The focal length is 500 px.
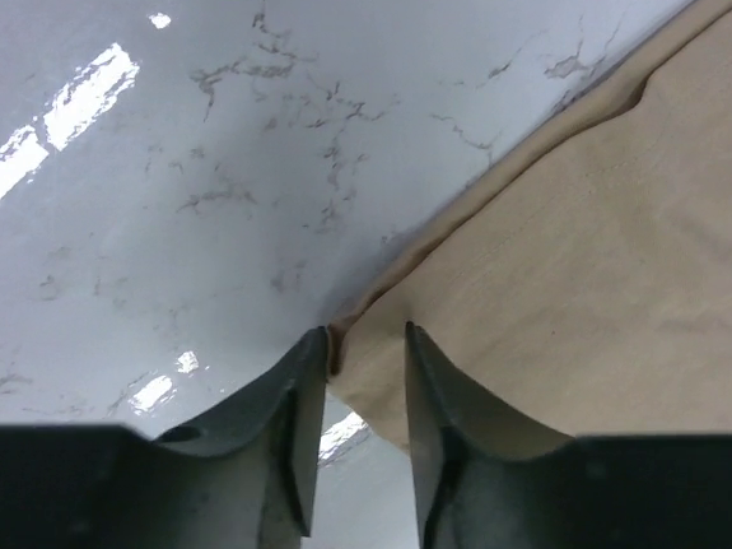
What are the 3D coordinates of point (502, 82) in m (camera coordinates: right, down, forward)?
(0.038, -0.054, 0.139)

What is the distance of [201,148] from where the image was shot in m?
0.12

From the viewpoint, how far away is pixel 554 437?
0.07 m

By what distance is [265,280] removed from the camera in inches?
5.52

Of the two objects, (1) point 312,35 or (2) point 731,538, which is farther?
(1) point 312,35

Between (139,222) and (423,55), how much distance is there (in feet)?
0.28

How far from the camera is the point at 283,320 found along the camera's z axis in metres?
0.15

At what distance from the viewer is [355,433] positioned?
16.9 centimetres

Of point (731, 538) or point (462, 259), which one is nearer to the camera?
point (731, 538)

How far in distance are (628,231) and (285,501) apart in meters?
0.14

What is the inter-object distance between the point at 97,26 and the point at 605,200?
0.15 metres

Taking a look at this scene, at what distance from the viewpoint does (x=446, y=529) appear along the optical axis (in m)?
0.07

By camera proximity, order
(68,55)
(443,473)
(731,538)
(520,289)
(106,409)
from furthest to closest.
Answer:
(520,289) > (106,409) > (68,55) > (443,473) > (731,538)

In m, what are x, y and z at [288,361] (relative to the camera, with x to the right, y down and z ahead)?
(-0.018, 0.020, 0.116)

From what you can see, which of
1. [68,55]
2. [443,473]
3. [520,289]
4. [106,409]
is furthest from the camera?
[520,289]

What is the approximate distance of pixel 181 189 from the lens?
125 millimetres

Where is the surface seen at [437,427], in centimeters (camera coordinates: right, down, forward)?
(1.1, 2.5, 8.0)

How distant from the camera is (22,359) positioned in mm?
129

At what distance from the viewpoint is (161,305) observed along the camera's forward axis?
0.13 metres

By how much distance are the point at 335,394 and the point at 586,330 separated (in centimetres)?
9.5

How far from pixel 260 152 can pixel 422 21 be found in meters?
0.05

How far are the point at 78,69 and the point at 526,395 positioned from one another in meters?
0.17
